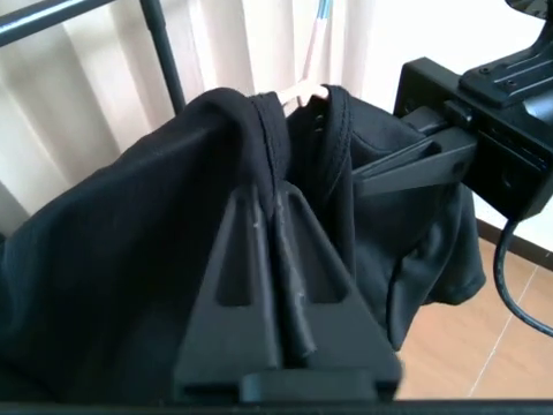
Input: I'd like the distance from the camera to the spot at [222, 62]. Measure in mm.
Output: 848 mm
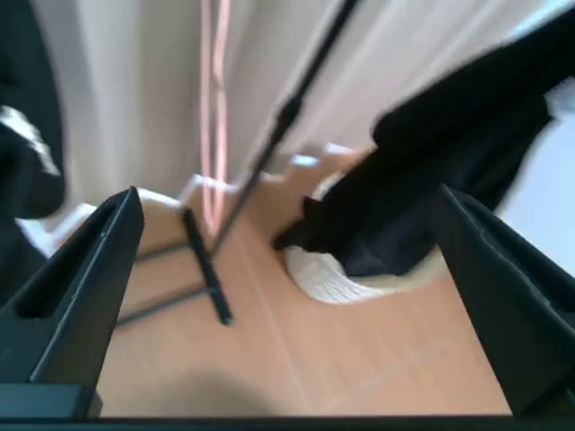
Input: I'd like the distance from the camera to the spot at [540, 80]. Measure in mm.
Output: 316 mm
